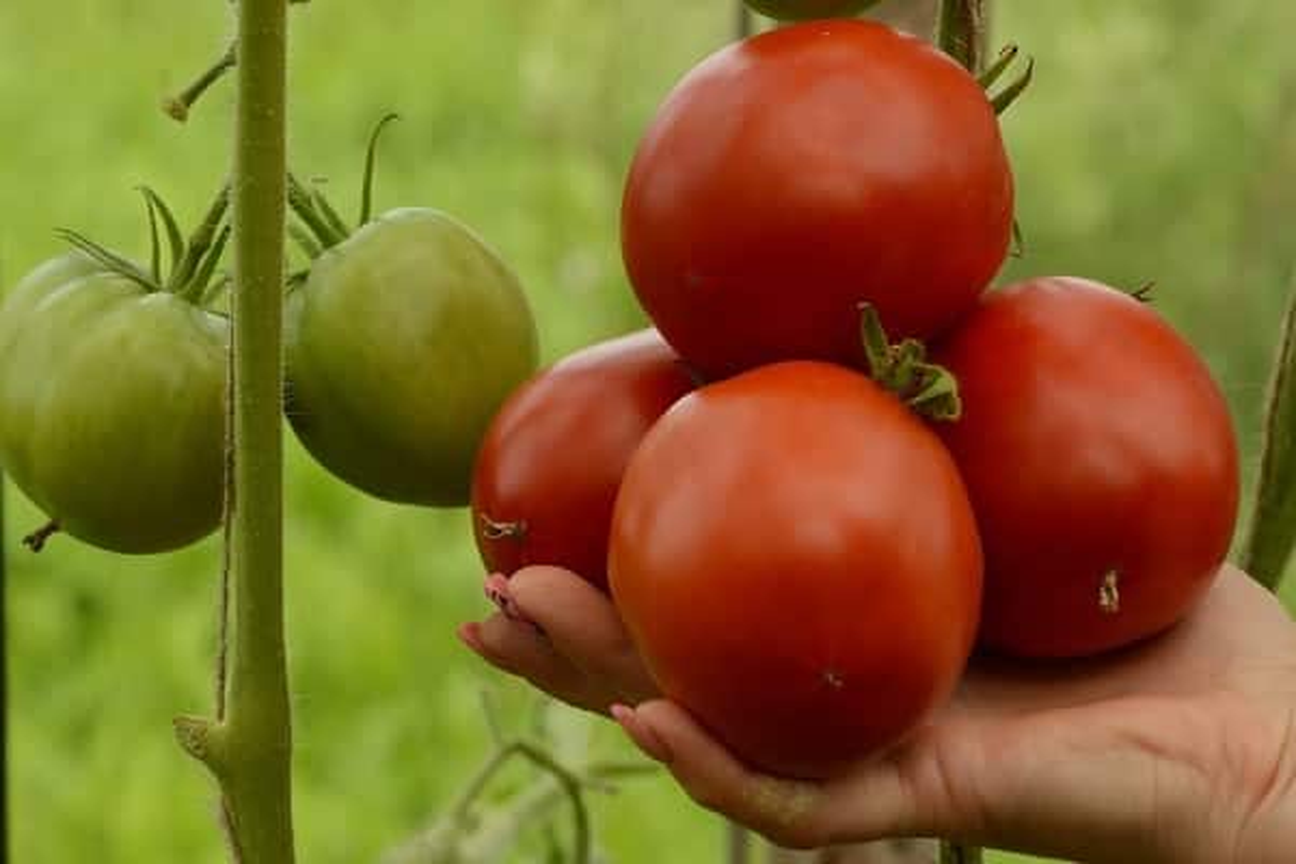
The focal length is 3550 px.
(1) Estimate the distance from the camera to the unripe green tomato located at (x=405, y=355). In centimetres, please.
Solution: The camera sees the unripe green tomato located at (x=405, y=355) at a depth of 81.1 centimetres.
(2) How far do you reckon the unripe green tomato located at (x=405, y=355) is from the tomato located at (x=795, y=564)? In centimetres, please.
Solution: Going straight from the unripe green tomato located at (x=405, y=355) to the tomato located at (x=795, y=564) covers 14.1 centimetres.
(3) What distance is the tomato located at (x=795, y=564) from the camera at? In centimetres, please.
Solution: Seen from the camera, the tomato located at (x=795, y=564) lies at a depth of 70.8 centimetres.
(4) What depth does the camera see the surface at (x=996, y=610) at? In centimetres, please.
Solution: The distance from the camera to the surface at (x=996, y=610) comes out to 78.1 centimetres.
